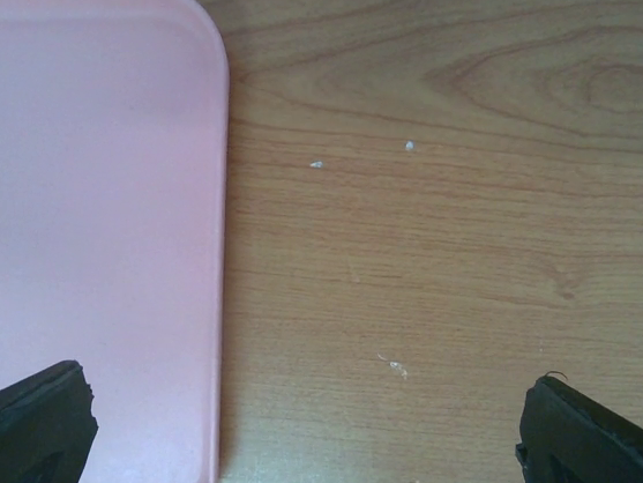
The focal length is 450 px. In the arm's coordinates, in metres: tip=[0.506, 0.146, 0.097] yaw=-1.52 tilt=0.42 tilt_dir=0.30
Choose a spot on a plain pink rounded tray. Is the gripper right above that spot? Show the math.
Plain pink rounded tray: pixel (82, 89)
Where the gripper would land: (334, 314)
Error right in the picture ≈ -0.103 m
Error up in the picture ≈ 0.088 m
Picture right, in the arm's axes = (cos(yaw), sin(yaw)) = (cos(-1.52), sin(-1.52)) = (0.051, -0.999)
Picture up, in the arm's axes = (-sin(yaw), cos(yaw)) = (0.999, 0.051)
Move = error right × picture right + error up × picture up = -0.103 × (0.051, -0.999) + 0.088 × (0.999, 0.051) = (0.083, 0.107) m
New position = tip + move = (0.506, 0.146) + (0.083, 0.107) = (0.589, 0.253) m
Distance to move = √(0.083² + 0.107²) = 0.135 m
Lined up (within 0.02 m)? 0.135 ≥ 0.02, so no
